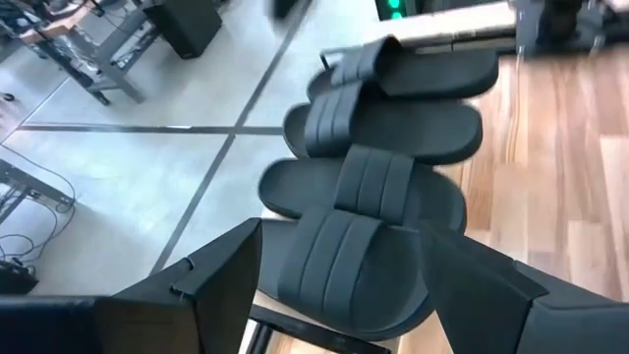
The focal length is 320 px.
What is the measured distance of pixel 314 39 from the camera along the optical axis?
105.64 inches

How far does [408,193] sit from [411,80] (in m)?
0.178

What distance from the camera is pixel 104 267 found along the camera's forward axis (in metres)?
1.989

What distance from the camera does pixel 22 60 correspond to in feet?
16.289

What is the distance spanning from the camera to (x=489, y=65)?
37.5 centimetres

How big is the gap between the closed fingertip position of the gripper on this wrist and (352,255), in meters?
0.162

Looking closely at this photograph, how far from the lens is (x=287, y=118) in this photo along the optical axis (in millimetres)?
461

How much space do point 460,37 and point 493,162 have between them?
1.073ft

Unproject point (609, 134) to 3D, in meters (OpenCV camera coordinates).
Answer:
(0.429, -0.067, 0.461)

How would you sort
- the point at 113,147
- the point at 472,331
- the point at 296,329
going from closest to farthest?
1. the point at 472,331
2. the point at 296,329
3. the point at 113,147

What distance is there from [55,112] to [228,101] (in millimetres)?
2702

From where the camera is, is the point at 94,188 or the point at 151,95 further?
the point at 151,95

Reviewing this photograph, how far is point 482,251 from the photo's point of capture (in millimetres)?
79

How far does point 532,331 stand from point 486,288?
13 millimetres

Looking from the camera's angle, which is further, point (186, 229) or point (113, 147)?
point (113, 147)

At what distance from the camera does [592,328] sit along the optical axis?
0.150 feet

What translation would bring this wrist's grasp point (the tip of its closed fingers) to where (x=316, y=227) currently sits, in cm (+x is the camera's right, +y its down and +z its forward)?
(-1.0, 2.5, 18.2)

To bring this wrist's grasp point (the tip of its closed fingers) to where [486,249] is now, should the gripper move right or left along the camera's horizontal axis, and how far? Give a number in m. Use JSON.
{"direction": "right", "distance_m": 0.033}

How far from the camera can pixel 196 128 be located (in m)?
2.541

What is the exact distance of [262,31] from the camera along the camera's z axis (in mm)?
3107

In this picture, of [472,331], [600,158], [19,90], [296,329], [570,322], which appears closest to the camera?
[570,322]

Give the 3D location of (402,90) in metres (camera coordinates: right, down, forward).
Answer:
(0.110, -0.114, 0.407)

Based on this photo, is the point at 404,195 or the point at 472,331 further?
the point at 404,195

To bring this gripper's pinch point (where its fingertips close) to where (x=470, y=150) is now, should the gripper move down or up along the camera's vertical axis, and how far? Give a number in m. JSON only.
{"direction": "up", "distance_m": 0.049}

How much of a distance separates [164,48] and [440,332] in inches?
166.29

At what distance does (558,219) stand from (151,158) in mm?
2659

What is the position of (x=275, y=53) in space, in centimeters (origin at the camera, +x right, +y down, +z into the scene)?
(-35.7, -110.3, 278.0)
